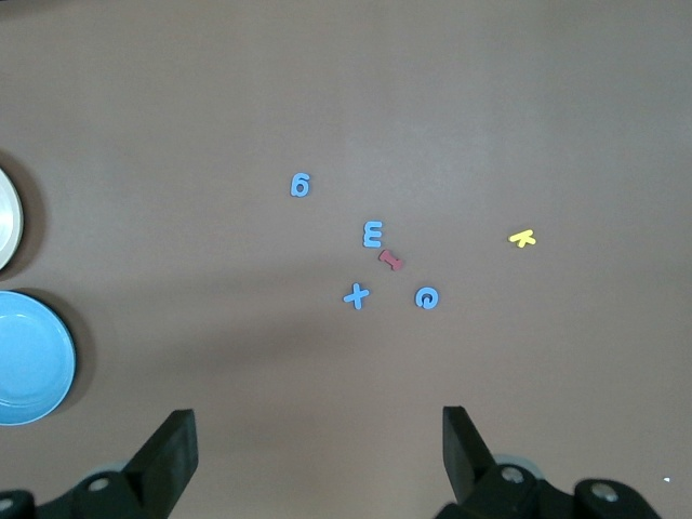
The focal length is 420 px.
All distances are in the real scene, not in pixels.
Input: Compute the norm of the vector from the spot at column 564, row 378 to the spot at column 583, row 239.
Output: 20.7 cm.
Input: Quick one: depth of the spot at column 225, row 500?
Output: 64.5 cm.
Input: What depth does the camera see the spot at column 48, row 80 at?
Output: 57.6 cm.
